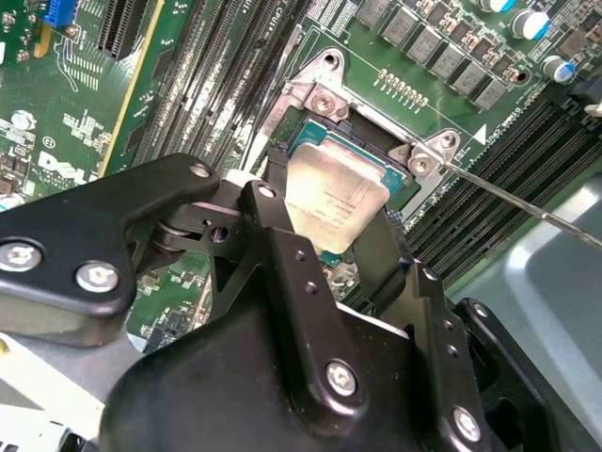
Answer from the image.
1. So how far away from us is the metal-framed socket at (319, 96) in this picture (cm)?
about 13.5 cm
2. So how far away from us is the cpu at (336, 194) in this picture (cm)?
about 14.7 cm
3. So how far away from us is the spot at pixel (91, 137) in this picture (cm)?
about 15.2 cm
